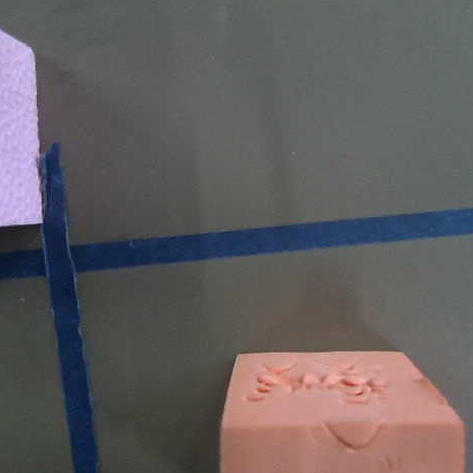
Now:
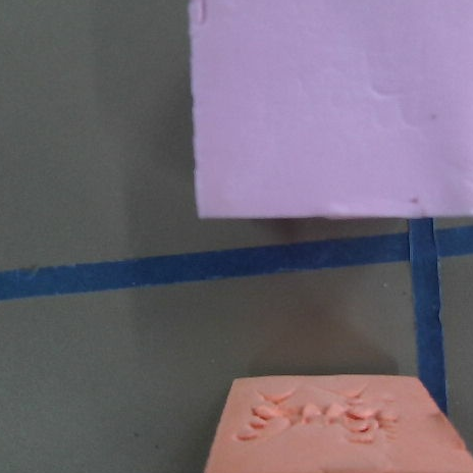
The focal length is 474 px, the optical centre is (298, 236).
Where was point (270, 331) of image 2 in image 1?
out of view
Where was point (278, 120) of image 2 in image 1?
out of view
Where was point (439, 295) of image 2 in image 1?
[77, 309]
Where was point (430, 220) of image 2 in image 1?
[63, 237]
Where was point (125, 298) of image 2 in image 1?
out of view
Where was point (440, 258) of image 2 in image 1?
[76, 273]
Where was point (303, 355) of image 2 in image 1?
out of view
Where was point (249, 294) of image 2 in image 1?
out of view
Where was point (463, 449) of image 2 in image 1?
moved
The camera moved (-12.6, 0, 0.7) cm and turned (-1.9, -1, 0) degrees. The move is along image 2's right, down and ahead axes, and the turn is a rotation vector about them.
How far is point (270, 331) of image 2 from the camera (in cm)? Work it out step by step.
Same point in image 1: out of view, so can't triangulate
Depth by eye ≈ 16.4 cm
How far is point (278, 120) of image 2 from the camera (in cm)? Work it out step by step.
Same point in image 1: out of view, so can't triangulate
Depth by eye ≈ 9.9 cm
